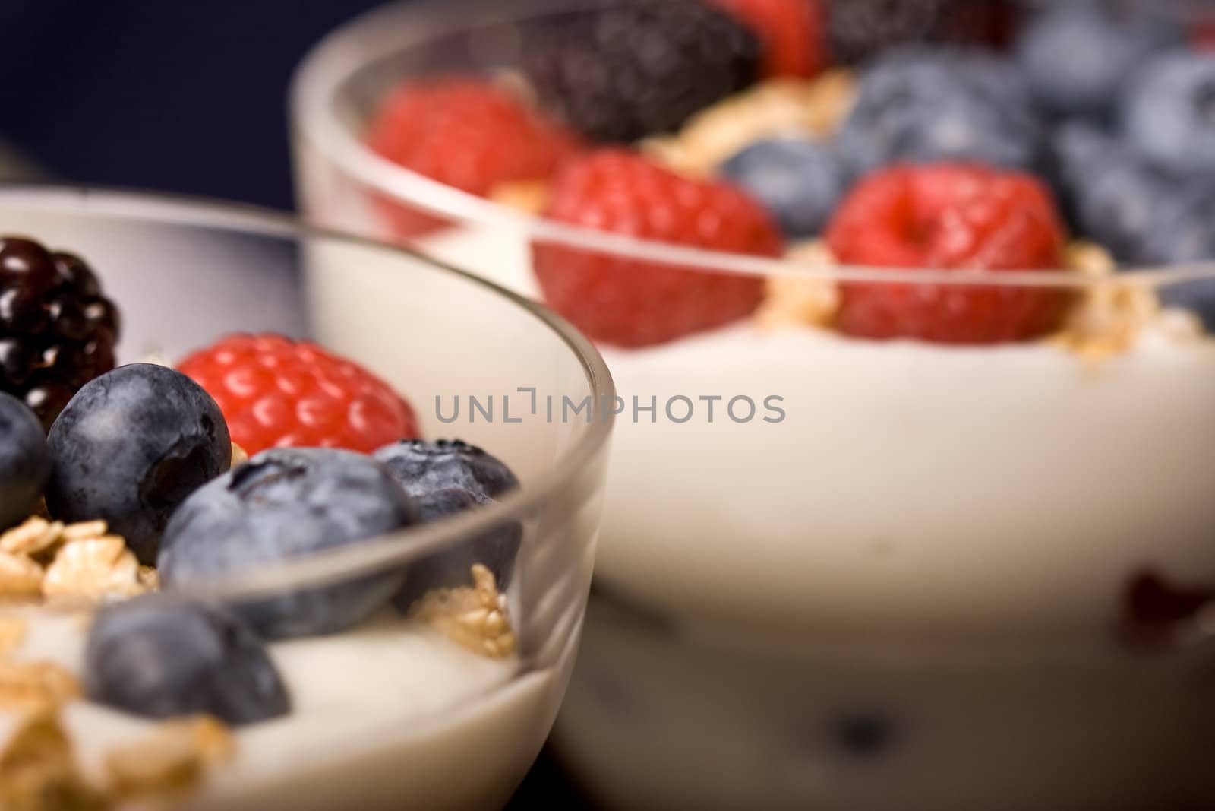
How far away from the viewer does the spot at (465, 646) sit? Use inches.
=> 5.0
How far away from the viewer does the red raspberry @ (645, 282) sit? Use inches.
=> 7.7
How far away from the viewer does the blueberry @ (287, 530) sit? Use inches.
=> 4.9
How far away from the viewer does the cereal flake @ (168, 758) sit? Use inches.
=> 4.5
How far away from the viewer does the granola cluster @ (471, 616) sit? Use inches.
=> 5.0
